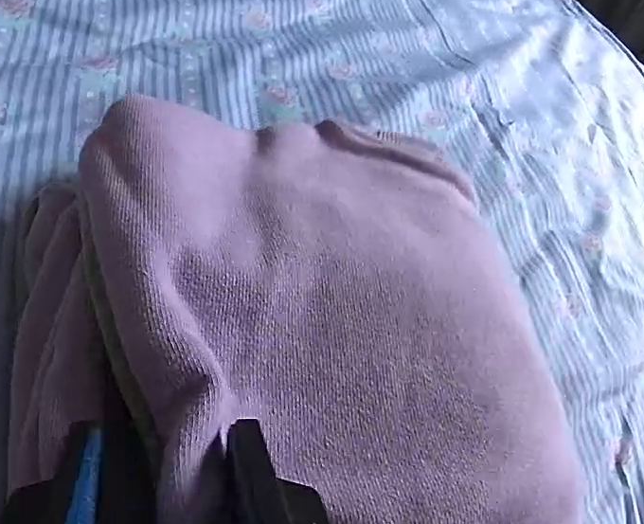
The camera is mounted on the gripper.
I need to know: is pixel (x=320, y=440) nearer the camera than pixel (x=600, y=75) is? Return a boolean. True
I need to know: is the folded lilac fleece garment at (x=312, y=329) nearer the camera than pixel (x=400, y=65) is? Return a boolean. True
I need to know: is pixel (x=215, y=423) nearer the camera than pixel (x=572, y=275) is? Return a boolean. True
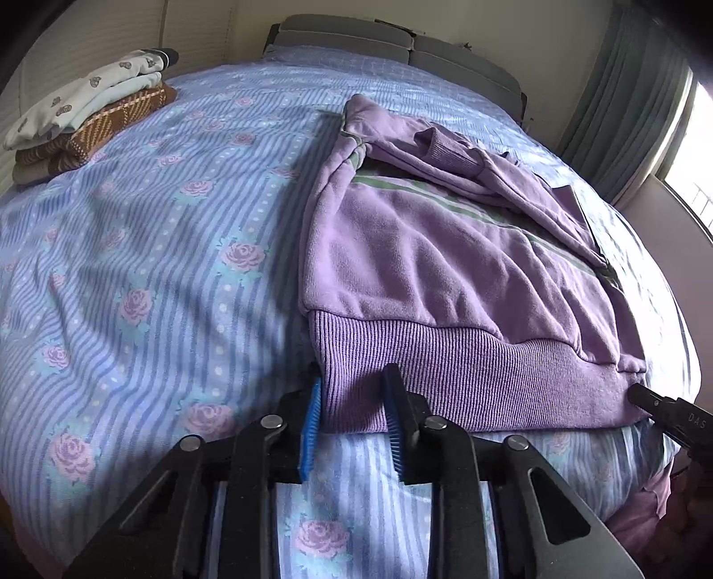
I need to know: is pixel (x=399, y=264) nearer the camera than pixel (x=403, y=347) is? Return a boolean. False
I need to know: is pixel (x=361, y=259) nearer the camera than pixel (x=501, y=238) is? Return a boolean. True
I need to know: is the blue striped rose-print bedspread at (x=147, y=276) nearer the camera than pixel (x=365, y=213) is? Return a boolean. True
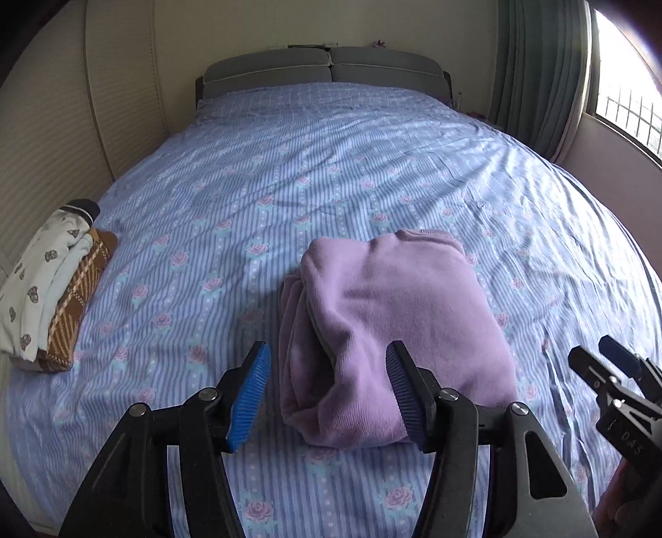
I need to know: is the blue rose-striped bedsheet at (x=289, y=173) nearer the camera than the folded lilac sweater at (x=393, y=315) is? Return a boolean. False
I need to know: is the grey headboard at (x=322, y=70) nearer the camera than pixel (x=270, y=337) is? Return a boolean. False
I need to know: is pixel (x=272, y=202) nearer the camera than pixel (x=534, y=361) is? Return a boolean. False
